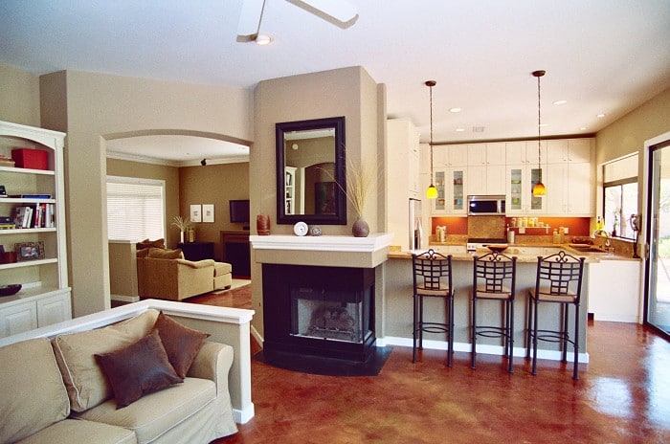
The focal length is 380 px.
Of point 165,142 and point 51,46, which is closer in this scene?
point 51,46

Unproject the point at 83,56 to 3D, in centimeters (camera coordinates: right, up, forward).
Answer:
(-230, 151, 351)

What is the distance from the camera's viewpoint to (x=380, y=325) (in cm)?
442

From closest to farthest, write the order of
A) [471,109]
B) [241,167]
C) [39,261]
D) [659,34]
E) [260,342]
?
[659,34] < [39,261] < [260,342] < [471,109] < [241,167]

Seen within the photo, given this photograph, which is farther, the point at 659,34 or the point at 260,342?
the point at 260,342

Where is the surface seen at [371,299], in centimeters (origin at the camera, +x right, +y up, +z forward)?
(42, -89, 436)

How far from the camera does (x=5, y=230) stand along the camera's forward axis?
345 cm

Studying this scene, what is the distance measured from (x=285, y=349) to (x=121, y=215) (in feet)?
22.6

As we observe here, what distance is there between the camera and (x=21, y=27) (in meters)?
2.92

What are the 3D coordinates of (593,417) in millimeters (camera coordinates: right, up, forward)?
(1922, -1453, 2852)

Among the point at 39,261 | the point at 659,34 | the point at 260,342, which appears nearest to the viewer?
the point at 659,34

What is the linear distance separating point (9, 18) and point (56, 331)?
89.5 inches

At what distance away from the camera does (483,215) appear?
7.54 metres

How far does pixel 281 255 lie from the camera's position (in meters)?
3.96

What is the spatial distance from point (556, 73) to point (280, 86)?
9.49ft

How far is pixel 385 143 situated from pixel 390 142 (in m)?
1.09

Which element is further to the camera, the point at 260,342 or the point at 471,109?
the point at 471,109

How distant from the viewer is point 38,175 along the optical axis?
388cm

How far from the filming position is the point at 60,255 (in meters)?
3.81

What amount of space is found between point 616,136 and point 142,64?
21.7 ft

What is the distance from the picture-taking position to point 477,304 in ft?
13.6

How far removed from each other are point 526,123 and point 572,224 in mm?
2400

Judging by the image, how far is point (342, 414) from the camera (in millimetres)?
2928
